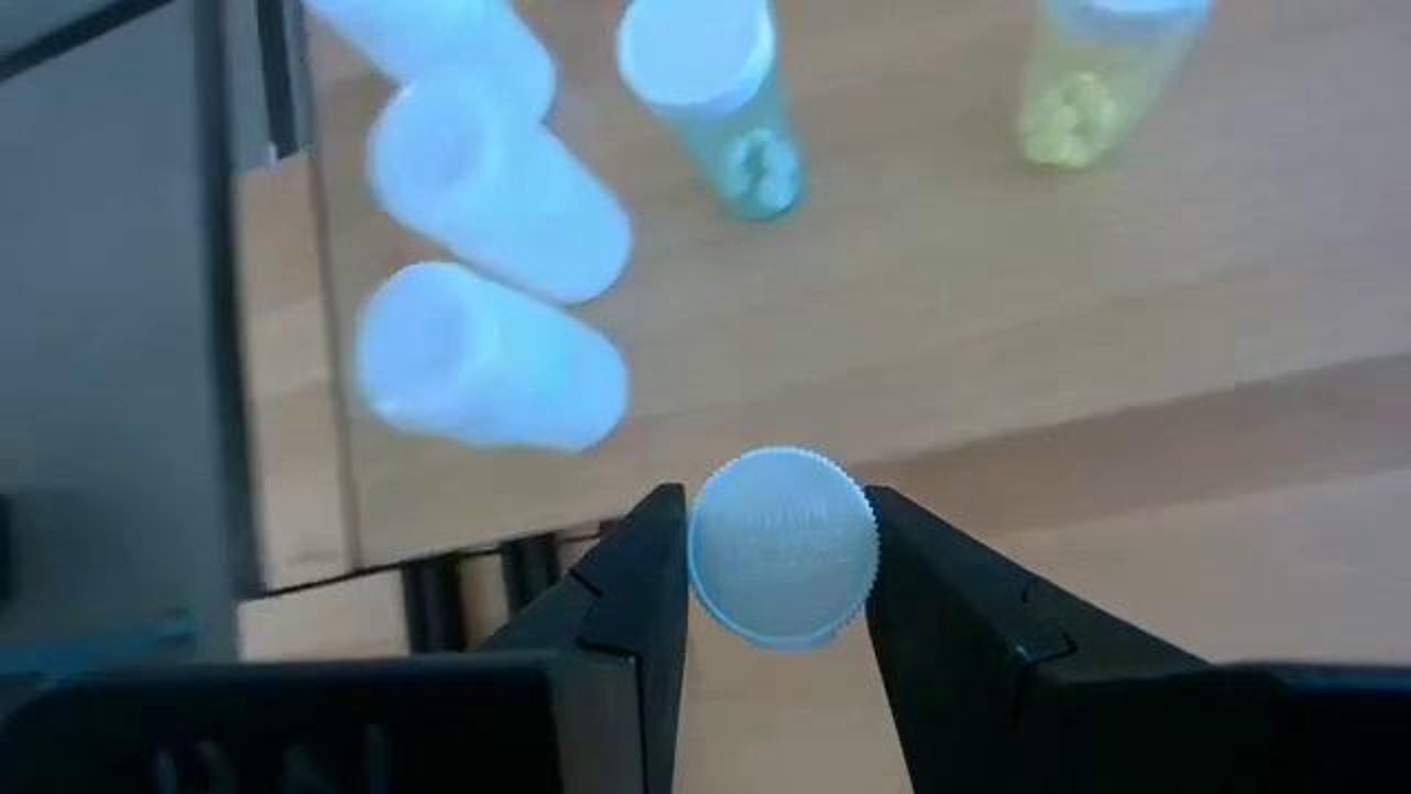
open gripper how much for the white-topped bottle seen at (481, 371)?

Approx. 3.1 centimeters

